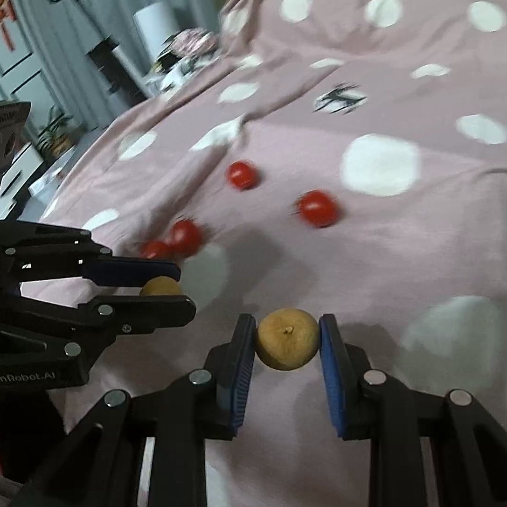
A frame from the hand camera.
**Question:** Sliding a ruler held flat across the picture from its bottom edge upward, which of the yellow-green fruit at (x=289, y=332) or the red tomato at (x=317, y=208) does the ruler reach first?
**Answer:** The yellow-green fruit.

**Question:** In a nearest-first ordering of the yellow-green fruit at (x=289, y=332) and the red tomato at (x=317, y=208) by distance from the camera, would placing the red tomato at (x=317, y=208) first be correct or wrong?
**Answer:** Wrong.

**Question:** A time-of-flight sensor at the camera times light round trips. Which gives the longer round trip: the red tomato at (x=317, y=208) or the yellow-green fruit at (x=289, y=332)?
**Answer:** The red tomato.

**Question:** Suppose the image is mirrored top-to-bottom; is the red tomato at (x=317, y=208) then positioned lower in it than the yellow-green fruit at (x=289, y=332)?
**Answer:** Yes.

